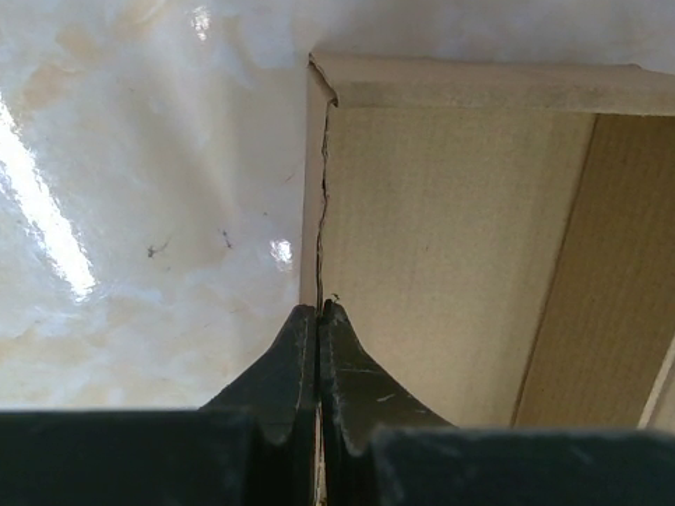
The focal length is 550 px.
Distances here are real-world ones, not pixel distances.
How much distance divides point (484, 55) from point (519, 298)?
3.31 inches

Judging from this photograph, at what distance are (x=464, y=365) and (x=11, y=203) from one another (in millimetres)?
161

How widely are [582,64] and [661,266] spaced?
62 mm

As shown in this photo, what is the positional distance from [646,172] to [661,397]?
62mm

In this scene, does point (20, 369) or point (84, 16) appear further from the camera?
point (20, 369)

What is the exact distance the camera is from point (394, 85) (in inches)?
4.14

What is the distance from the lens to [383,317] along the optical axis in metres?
0.19

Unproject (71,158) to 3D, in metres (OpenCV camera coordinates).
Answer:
(-0.076, -0.027, 0.152)

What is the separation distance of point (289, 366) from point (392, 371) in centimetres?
10.9

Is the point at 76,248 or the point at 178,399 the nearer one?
the point at 76,248

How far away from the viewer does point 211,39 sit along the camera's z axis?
0.14 metres

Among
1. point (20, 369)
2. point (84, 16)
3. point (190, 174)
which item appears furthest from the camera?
point (20, 369)

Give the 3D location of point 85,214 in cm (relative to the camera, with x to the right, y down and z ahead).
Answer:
(-7.5, -1.2, 16.0)

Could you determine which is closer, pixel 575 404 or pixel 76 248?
pixel 76 248

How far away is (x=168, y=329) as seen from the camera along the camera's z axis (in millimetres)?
181

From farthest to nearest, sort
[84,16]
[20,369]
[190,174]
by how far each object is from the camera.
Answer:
[20,369] > [190,174] > [84,16]

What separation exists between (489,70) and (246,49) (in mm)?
64

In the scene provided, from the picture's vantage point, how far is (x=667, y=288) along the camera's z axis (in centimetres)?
14.5

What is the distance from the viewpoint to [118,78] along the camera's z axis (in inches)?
5.70

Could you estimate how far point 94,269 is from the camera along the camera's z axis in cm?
16.8

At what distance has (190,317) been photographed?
181 millimetres

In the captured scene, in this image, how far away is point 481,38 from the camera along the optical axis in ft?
0.51

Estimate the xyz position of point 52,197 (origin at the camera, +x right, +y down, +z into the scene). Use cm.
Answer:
(-8.4, -1.6, 15.6)
